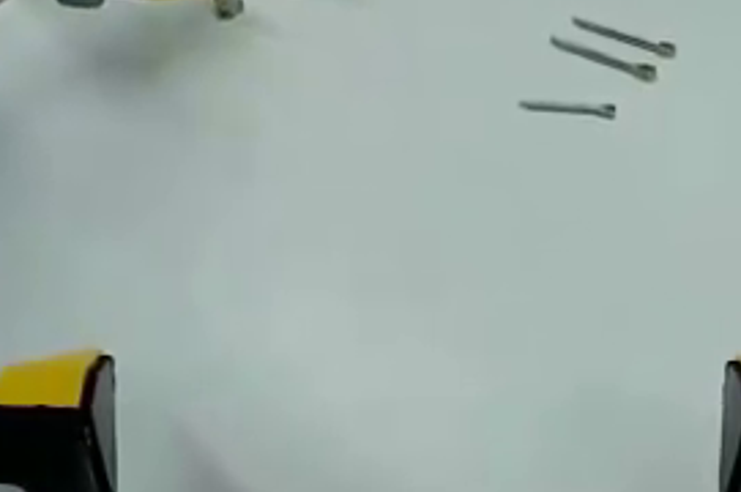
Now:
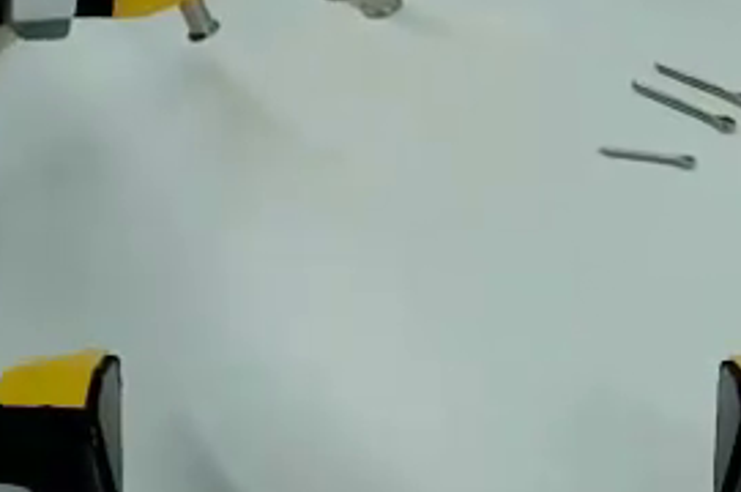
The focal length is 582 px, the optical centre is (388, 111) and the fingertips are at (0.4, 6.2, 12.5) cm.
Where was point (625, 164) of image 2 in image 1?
[545, 116]
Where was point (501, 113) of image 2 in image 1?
[422, 75]
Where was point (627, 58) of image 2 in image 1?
[546, 16]
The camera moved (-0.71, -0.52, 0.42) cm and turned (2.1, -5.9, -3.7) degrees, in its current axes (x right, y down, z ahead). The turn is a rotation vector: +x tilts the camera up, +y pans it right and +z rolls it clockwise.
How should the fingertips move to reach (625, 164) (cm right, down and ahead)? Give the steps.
Match in image 1: (545, 116)
Lens distortion: too large to triangulate
Estimated depth ≈ 21.8 cm
Right of the camera ≈ 9.4 cm
Down from the camera ≈ 2.1 cm
From the fingertips = (right, down, depth) - fingertips = (9.4, 2.1, 21.8) - (0.4, 6.2, 12.5) = (9.0, -4.1, 9.3) cm
Is that point where the fingertips would close? no
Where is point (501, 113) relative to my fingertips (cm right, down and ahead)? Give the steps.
Match in image 1: (422, 75)
Lens distortion: too large to triangulate
Estimated depth ≈ 25.7 cm
Right of the camera = (x - centre x) · depth / focal length = (501 - 388) · 25.7 / 582 = 5.0 cm
Down from the camera = (y - centre y) · depth / focal length = (113 - 111) · 25.7 / 582 = 0.1 cm
From the fingertips = (right, down, depth) - fingertips = (5.0, 0.1, 25.7) - (0.4, 6.2, 12.5) = (4.6, -6.1, 13.2) cm
Is that point where the fingertips would close? no
